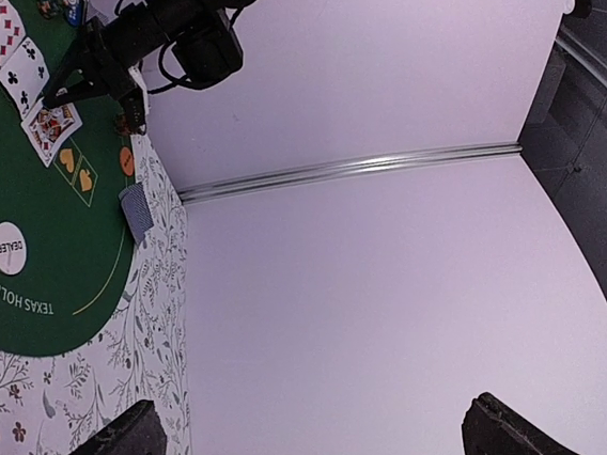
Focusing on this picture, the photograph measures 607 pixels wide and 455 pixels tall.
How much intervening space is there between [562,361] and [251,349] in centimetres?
64.0

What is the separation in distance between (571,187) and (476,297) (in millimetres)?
2926

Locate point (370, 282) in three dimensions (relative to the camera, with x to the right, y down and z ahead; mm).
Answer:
(138, 113, 738)

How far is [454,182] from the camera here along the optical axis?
871 millimetres

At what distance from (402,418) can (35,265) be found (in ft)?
1.990

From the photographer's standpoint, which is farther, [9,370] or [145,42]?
[145,42]

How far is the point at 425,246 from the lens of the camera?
776mm

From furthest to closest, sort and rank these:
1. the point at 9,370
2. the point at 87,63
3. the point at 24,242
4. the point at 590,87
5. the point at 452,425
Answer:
the point at 590,87 > the point at 452,425 > the point at 87,63 > the point at 24,242 > the point at 9,370

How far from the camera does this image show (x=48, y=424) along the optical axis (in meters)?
0.248

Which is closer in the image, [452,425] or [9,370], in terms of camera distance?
[9,370]

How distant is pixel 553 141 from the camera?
9.249 feet

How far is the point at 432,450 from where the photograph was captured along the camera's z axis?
0.535 metres

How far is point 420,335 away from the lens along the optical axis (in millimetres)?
662

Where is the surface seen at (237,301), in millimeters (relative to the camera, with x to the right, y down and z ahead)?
(-136, 153, 737)

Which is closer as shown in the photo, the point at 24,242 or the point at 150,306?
the point at 24,242

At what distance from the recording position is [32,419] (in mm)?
229

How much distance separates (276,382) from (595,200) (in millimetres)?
3137

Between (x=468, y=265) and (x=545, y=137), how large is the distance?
3095 millimetres

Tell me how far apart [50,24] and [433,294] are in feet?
2.607

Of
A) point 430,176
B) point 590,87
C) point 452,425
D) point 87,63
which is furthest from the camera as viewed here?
point 590,87

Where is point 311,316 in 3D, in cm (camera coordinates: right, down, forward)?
(1.6, 17.6, 70.7)

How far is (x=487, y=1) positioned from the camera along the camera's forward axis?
1.874ft

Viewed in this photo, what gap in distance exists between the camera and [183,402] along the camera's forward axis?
1.943ft
